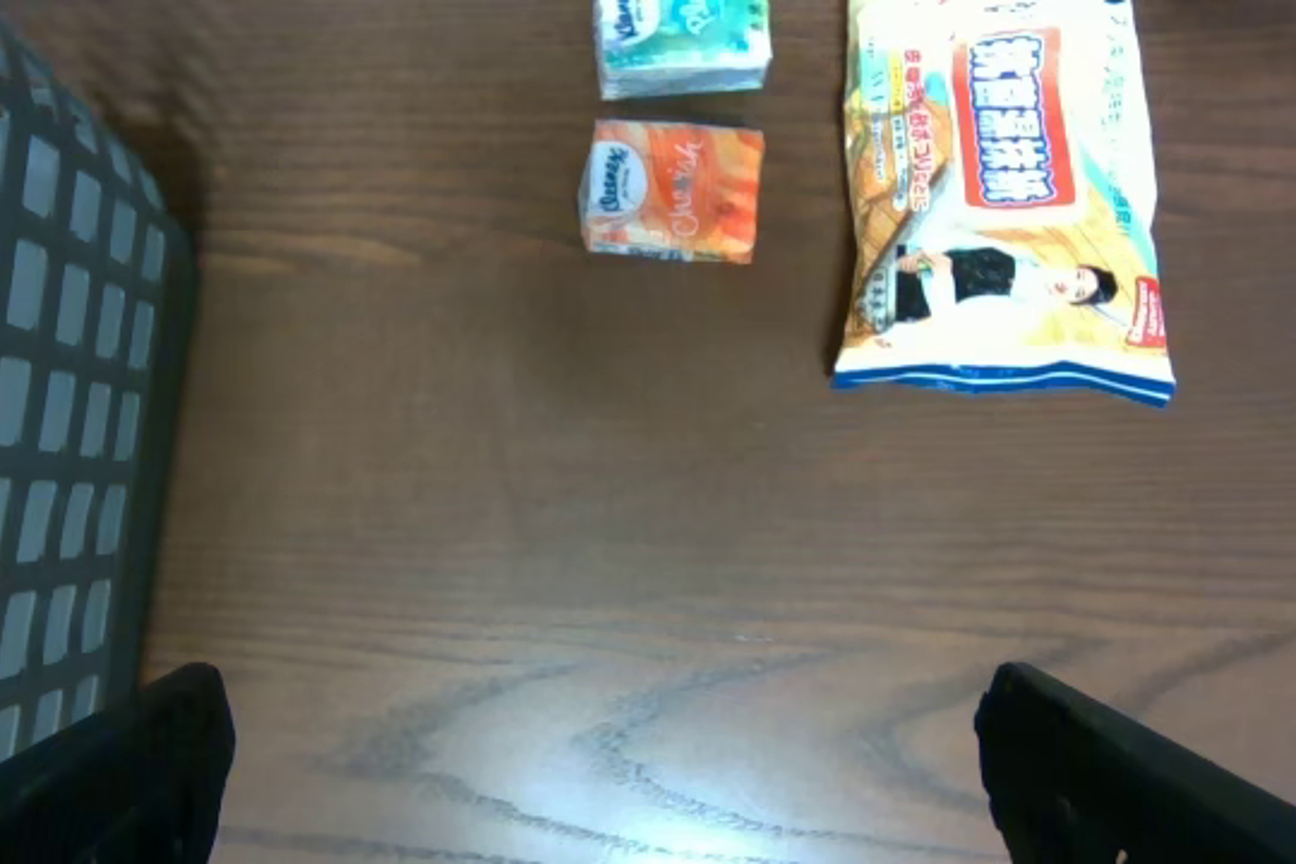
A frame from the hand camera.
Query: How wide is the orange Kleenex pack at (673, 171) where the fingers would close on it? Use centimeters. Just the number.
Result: 7
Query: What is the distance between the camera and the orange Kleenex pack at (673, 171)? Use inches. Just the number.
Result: 13
